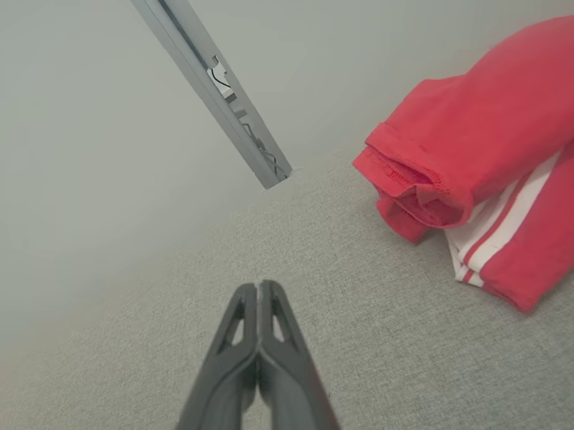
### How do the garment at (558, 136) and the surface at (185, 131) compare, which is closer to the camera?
garment at (558, 136)

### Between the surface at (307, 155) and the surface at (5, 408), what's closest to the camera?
surface at (5, 408)

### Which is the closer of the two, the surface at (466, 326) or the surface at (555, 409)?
surface at (555, 409)

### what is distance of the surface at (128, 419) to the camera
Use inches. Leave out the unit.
11.3

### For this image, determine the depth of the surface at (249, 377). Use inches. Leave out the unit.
3.0

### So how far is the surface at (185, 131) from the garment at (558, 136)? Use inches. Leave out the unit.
25.2

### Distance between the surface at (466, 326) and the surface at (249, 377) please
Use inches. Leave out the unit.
7.0

